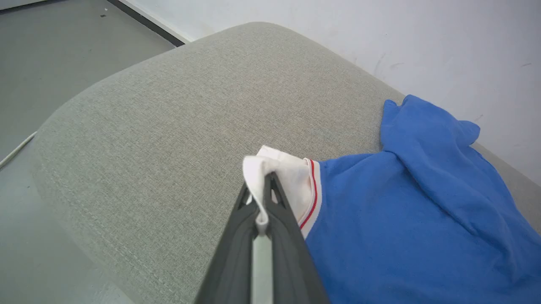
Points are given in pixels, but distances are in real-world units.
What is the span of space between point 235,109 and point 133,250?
0.181m

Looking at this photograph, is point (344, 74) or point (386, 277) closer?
point (386, 277)

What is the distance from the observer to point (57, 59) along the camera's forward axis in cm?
74.5

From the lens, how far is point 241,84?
0.988ft

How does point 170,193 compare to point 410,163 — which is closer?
point 170,193

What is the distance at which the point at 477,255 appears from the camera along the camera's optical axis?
202mm

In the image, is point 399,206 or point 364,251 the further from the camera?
point 399,206

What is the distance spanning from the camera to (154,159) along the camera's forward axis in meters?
0.217

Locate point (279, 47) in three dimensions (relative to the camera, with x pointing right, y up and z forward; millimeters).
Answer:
(19, 194, 404)

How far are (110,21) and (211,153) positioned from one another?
3.908 feet

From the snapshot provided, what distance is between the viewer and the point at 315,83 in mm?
339

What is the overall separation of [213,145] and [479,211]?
0.299m

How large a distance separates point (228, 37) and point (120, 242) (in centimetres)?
36.8

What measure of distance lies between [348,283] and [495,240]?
0.177 metres

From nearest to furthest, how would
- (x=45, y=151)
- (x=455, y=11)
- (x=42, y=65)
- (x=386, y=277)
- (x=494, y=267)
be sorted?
(x=386, y=277), (x=494, y=267), (x=45, y=151), (x=455, y=11), (x=42, y=65)

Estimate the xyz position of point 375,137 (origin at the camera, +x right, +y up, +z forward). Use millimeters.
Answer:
(145, 13, 286)

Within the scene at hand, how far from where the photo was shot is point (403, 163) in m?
0.232

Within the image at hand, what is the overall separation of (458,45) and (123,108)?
2.029 ft

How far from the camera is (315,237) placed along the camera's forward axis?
0.179m

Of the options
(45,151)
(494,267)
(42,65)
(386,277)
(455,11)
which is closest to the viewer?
(386,277)

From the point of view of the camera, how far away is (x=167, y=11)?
0.843 m

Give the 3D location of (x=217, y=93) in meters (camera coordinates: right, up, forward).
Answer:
(-0.069, 0.071, 0.281)

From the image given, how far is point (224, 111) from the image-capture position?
264 mm
